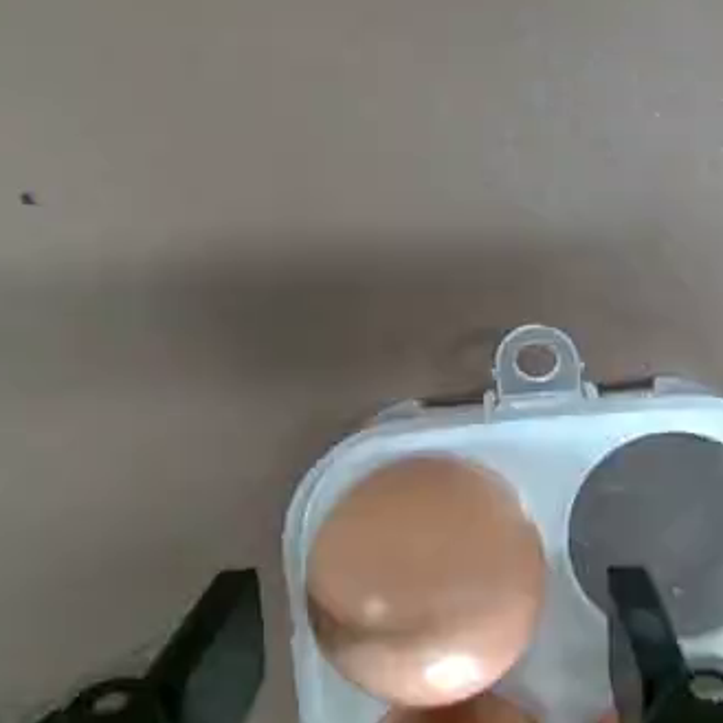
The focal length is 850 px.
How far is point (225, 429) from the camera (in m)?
0.194
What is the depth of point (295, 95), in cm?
18.9
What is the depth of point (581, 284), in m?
0.191
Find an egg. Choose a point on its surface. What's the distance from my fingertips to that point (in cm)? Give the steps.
Where the fingertips would meet: at (439, 594), depth: about 15.6 cm
Egg: at (427, 565), depth: about 14.3 cm
Ahead = object depth - fingertip depth = 14.3 - 15.6 = -1.3 cm
Right of the fingertips: about -0.1 cm
Down from the fingertips: about -0.9 cm
Distance = sqrt(ahead^2 + right^2 + down^2) = sqrt((-1.3)^2 + (-0.1)^2 + (-0.9)^2) = 1.6 cm
